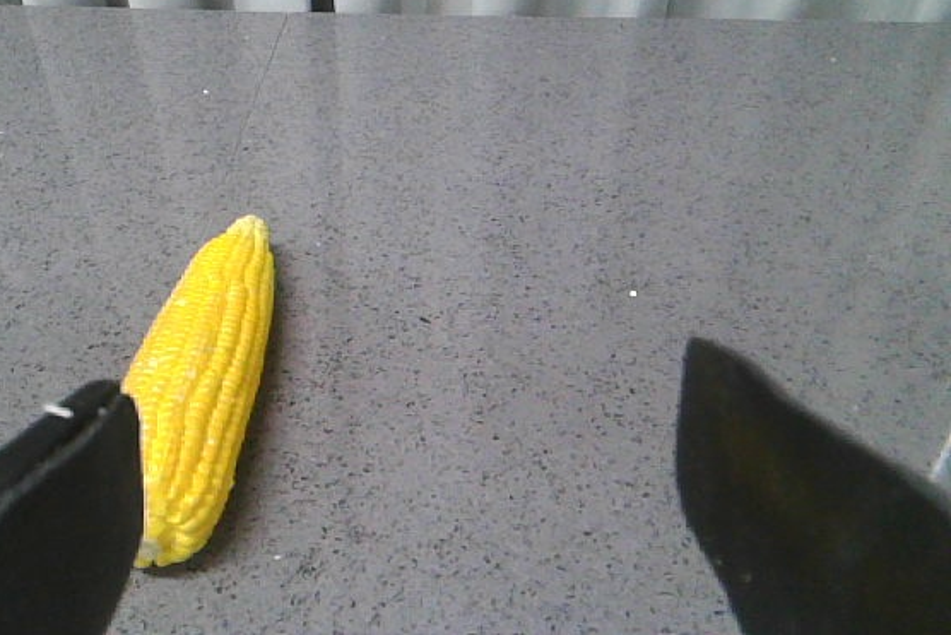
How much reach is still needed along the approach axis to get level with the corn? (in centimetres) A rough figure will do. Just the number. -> 17
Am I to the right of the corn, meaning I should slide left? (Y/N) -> Y
